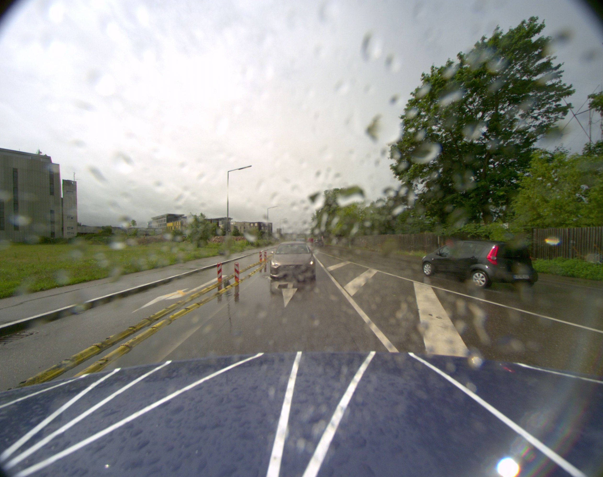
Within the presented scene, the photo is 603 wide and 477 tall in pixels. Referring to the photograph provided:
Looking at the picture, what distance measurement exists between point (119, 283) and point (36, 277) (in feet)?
10.5

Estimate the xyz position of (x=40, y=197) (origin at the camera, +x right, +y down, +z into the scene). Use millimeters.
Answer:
(-73763, -11583, 61309)

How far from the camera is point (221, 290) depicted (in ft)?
25.0

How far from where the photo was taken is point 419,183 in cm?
2889

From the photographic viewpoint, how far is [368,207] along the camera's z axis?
39111 mm

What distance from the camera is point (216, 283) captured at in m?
8.42

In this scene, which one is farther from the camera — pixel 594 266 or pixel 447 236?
pixel 447 236

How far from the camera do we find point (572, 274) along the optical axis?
871 centimetres

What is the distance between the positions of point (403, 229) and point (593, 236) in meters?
66.4

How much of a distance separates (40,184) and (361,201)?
87.9 meters

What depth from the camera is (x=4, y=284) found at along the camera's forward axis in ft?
21.2

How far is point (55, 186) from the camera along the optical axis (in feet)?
208

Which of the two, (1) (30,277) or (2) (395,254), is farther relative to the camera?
(2) (395,254)

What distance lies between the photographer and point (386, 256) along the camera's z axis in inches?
805

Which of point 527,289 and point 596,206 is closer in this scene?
point 527,289

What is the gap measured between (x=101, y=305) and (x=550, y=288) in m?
11.6

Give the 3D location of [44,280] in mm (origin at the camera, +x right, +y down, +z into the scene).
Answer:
(-8595, 1403, 7202)

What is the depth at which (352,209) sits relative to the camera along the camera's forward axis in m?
36.6

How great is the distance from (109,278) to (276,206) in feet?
134

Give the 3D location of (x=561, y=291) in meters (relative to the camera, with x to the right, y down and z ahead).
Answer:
(6.70, 1.36, 5.62)

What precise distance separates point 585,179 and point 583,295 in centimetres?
719

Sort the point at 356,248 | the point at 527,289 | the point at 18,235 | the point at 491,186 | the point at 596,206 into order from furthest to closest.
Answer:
the point at 18,235 > the point at 356,248 > the point at 491,186 > the point at 596,206 > the point at 527,289

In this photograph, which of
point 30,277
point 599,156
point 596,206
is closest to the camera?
point 30,277
